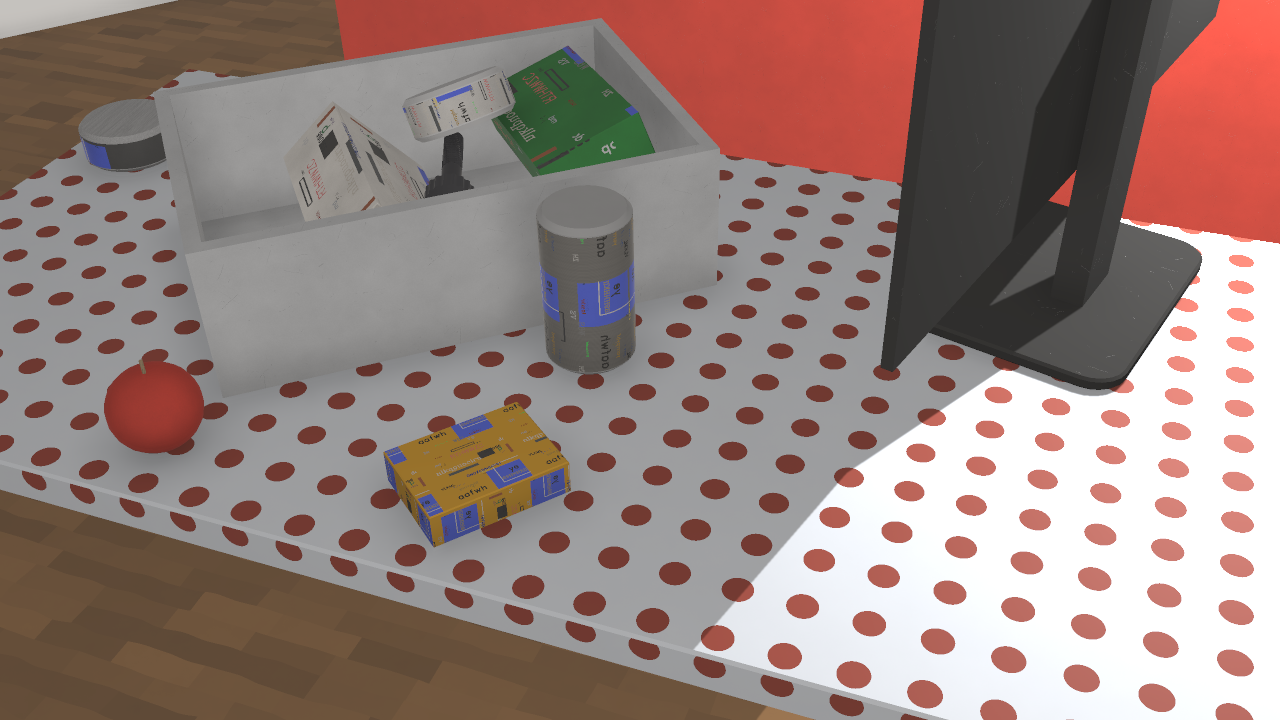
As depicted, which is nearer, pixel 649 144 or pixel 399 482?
pixel 399 482

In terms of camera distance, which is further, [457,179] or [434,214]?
[457,179]

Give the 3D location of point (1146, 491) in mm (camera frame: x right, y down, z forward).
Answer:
(323, 84, 842)

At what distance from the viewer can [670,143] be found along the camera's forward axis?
103.0 centimetres

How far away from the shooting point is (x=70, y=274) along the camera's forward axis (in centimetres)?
106.4

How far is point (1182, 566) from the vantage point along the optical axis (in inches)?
31.10

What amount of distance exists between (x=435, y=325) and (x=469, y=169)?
0.27 meters

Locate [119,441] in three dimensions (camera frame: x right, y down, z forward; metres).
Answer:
(-0.342, 0.054, 0.869)

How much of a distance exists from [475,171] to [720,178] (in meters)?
0.22

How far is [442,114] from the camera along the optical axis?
100.6 centimetres

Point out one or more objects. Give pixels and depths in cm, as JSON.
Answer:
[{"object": "box", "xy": [476, 473], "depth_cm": 82.7}]

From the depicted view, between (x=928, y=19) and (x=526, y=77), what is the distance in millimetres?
545

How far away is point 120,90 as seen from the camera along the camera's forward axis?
2973 millimetres

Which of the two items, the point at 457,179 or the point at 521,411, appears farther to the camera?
the point at 457,179

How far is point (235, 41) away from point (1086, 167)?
266.9 cm

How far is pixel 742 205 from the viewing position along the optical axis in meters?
1.13

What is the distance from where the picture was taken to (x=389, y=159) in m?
1.04

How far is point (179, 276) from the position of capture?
41.70 inches
